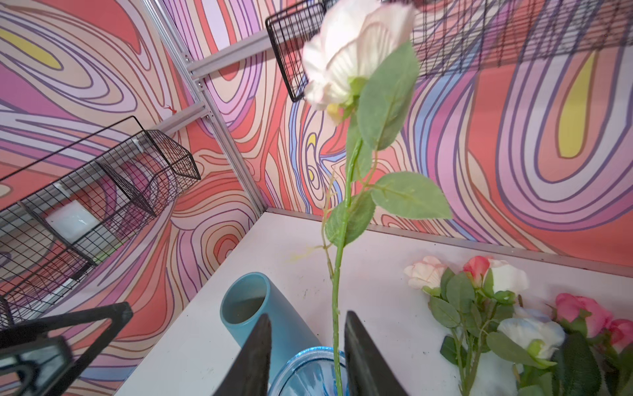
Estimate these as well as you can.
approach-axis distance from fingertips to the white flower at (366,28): 9 cm
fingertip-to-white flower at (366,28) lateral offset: 4 cm right
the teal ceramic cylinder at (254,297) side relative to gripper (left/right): Left
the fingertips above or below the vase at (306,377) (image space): Above
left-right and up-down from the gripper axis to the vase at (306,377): 0 cm right, 14 cm down
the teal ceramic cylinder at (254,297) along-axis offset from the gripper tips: 16 cm
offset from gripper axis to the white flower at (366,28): 4 cm right, 11 cm up
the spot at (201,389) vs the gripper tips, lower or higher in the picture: Lower
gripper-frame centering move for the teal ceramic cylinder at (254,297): 7 cm left, 18 cm down
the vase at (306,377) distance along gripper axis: 5 cm
